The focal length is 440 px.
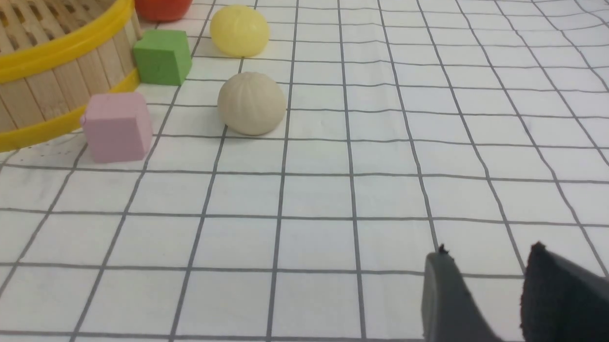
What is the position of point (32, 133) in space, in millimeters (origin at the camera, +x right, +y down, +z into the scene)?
(-196, -27, 327)

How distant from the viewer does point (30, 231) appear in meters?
0.27

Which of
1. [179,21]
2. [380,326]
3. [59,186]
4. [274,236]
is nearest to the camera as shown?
[380,326]

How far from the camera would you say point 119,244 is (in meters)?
0.27

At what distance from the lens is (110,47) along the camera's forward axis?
0.34m

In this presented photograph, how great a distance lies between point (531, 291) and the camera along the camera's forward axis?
0.343 ft

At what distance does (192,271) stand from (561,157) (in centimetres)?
27.4

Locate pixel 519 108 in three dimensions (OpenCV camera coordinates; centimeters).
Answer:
(18.2, -5.3, 37.2)

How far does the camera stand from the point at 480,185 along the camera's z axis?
30.3 centimetres

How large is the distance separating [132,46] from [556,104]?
36.1 centimetres

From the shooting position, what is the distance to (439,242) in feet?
0.87

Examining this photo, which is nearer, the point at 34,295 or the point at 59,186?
the point at 34,295

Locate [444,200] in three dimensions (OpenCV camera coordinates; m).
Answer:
(0.093, 0.020, 0.292)

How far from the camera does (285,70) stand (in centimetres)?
41.5

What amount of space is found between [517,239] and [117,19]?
1.073 ft

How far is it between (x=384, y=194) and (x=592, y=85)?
0.823ft

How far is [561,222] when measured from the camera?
27.9 cm

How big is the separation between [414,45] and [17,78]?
1.134 feet

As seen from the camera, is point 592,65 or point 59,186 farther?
point 592,65

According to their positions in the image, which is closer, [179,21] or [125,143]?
[125,143]

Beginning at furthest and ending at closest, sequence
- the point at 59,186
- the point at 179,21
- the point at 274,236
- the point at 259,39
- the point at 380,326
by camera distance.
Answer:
1. the point at 179,21
2. the point at 259,39
3. the point at 59,186
4. the point at 274,236
5. the point at 380,326

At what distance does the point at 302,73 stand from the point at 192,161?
147mm

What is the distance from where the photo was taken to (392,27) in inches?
19.07
